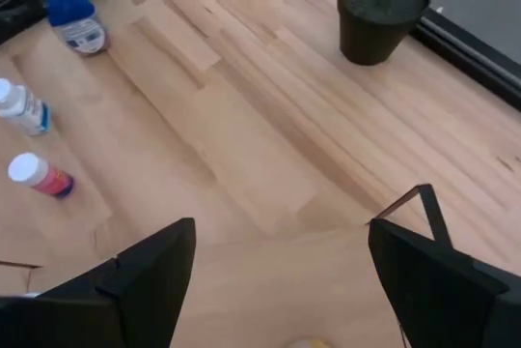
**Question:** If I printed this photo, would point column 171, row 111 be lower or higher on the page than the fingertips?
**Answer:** Higher.

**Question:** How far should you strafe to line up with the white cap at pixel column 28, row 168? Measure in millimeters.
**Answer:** 287 mm left.

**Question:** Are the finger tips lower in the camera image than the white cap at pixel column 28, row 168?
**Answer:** Yes.

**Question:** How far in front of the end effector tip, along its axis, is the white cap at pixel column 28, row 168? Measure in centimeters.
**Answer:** 25.9 cm.

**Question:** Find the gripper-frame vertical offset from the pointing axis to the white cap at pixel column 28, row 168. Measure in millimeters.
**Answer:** 67 mm down.

